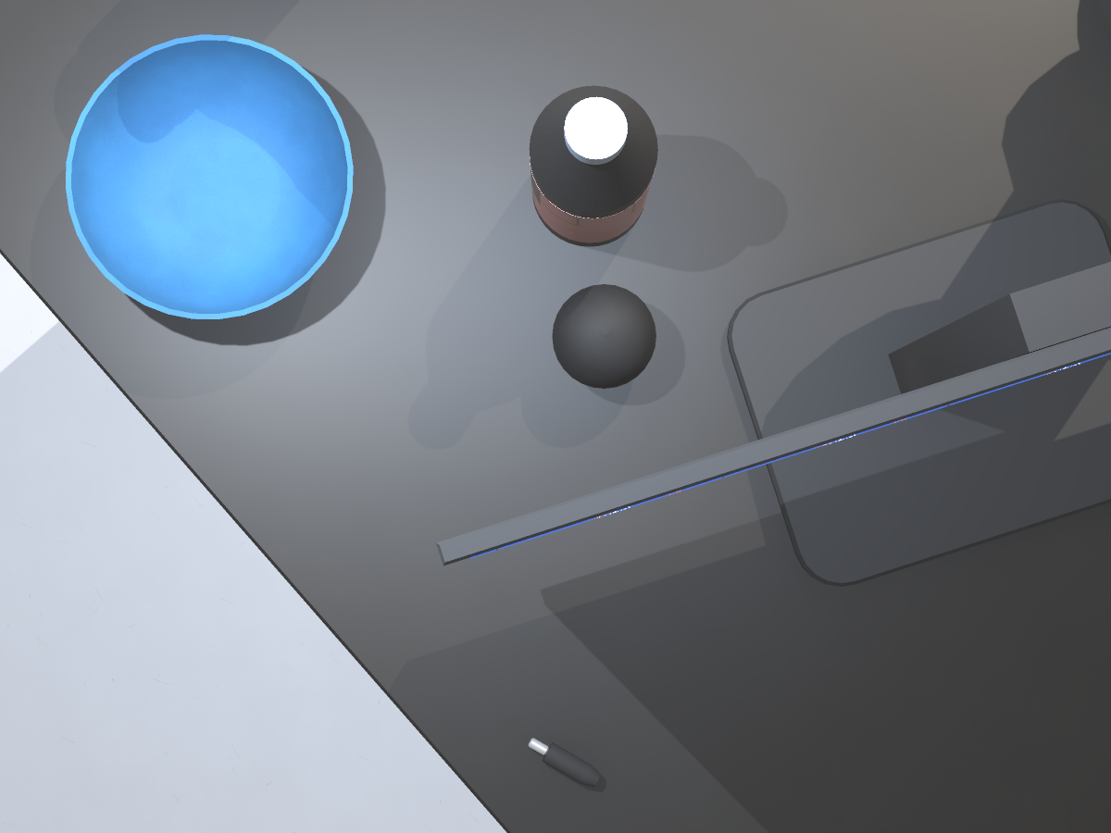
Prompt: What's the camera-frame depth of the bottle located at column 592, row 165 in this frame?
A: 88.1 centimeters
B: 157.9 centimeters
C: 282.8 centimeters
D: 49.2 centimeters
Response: A

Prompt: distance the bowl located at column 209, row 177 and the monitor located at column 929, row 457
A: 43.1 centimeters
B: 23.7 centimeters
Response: A

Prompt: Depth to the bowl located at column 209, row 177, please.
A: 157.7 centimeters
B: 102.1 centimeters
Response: B

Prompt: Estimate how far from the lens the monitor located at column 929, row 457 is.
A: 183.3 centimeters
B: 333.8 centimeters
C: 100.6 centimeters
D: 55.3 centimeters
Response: C

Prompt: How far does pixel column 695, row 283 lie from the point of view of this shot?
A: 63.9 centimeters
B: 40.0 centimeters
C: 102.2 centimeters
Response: C

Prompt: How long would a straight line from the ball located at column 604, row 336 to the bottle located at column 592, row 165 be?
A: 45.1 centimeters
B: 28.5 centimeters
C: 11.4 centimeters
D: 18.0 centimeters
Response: C

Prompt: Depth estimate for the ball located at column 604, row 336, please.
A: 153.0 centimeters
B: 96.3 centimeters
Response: B

